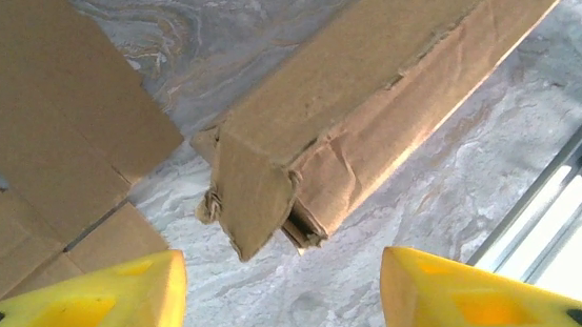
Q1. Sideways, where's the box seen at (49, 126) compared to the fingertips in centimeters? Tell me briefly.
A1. Best guess: 14.7 cm to the left.

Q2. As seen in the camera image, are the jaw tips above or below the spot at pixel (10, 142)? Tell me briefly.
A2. In the camera image, the jaw tips are below the spot at pixel (10, 142).

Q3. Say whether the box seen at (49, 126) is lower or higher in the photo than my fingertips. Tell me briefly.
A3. The box seen at (49, 126) is higher in the photo.

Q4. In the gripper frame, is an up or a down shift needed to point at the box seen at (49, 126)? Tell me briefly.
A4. Shift down.

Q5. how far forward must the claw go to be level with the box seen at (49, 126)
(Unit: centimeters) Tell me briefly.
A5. I'd say 16.3 cm.

